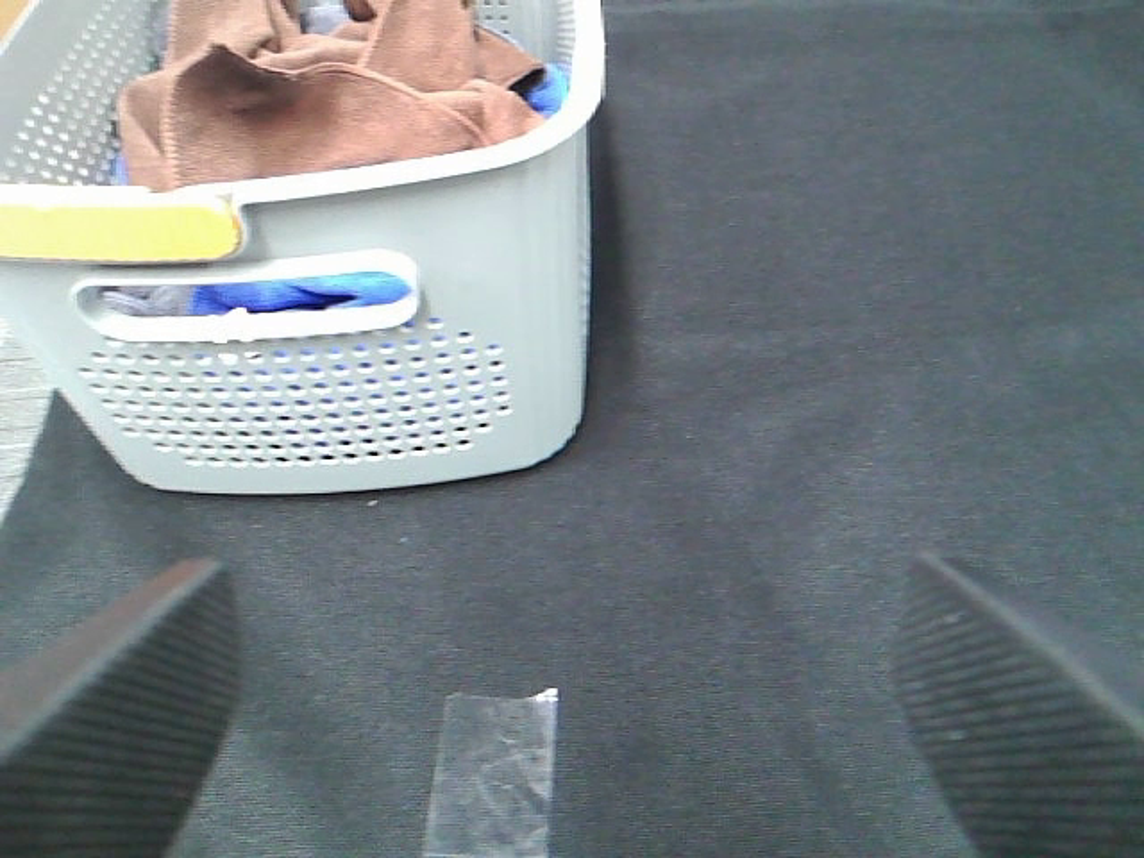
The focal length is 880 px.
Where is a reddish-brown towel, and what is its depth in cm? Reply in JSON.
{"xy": [324, 92], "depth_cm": 45.5}
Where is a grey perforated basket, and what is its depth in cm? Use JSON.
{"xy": [360, 199], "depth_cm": 28.3}
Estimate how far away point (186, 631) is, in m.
0.104
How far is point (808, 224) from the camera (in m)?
0.546
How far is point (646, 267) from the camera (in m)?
0.529
